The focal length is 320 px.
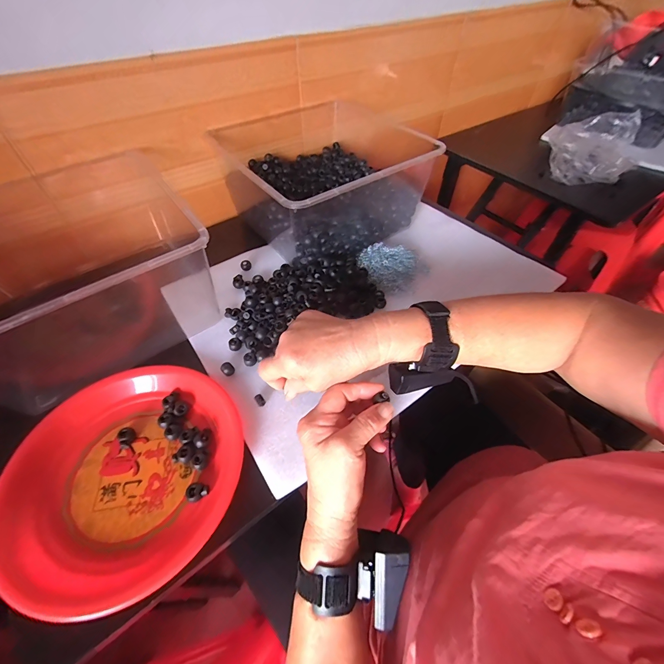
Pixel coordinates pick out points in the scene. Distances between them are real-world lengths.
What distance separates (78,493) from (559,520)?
1.441ft

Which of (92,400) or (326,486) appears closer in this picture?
(326,486)

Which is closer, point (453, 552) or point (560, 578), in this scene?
point (560, 578)

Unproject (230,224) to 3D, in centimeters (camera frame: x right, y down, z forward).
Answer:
(-20.1, -21.5, 63.9)

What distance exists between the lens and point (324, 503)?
276mm

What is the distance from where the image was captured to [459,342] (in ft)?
1.039

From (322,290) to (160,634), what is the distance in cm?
84.1

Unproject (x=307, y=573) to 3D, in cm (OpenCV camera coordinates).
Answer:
(-2.0, 20.2, 26.8)

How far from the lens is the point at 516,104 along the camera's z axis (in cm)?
104.2

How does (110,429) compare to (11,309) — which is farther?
(11,309)

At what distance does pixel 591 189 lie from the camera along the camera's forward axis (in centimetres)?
72.8

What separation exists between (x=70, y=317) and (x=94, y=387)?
0.130m

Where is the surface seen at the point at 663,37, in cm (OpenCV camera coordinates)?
(74.0, -65.7, 71.7)

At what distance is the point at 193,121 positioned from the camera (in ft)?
1.725

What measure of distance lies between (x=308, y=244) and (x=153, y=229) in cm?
30.1

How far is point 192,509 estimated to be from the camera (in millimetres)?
315

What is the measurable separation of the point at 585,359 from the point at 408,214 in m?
0.389

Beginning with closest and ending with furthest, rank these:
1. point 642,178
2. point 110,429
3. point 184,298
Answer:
point 110,429 → point 184,298 → point 642,178

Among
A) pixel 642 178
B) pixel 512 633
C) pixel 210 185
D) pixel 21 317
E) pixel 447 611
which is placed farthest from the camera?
pixel 642 178

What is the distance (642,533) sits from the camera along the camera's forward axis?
0.653 feet

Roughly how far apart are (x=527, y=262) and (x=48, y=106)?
0.722m

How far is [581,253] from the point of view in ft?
3.987

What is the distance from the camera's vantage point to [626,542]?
20.4cm
